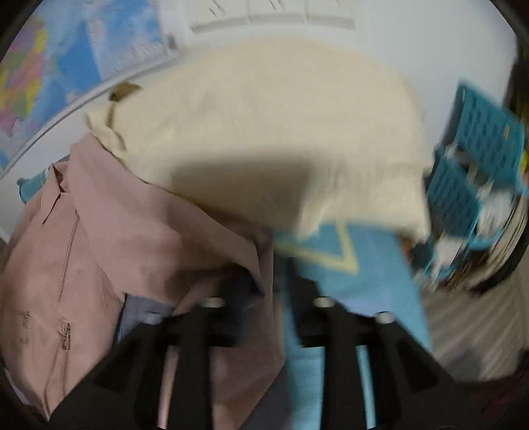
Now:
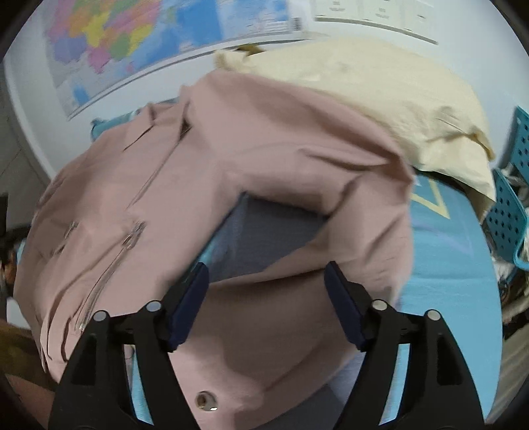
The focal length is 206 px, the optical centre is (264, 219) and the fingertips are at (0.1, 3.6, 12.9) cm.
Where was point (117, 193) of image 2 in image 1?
[47, 283]
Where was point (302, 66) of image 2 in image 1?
[163, 113]
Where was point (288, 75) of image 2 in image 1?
[147, 131]
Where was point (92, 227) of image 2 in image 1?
[40, 319]
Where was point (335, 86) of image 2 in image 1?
[188, 144]
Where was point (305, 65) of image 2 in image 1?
[167, 111]
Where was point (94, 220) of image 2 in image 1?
[39, 312]
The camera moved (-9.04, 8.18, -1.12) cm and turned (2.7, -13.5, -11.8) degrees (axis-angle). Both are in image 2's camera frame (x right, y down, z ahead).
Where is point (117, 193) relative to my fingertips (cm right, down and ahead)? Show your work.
In image 1: (47, 283)
Lens distortion: too large to triangulate
Depth ~ 24.5 cm
Right of the camera ~ -21.7 cm
Down from the camera ~ -3.7 cm
Offset = (right, down, depth) - fingertips = (-21.7, -3.7, 24.5) - (0.1, 3.6, 12.9) = (-21.8, -7.3, 11.6) cm
Between the fingers? no
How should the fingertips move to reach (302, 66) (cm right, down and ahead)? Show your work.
In image 1: (163, 113)
Lens distortion: too large to triangulate
Depth ~ 21.1 cm
Right of the camera ~ 5.0 cm
Down from the camera ~ -20.0 cm
Offset = (right, down, depth) - fingertips = (5.0, -20.0, 21.1) - (0.1, 3.6, 12.9) = (4.9, -23.6, 8.2) cm
Between the fingers? no
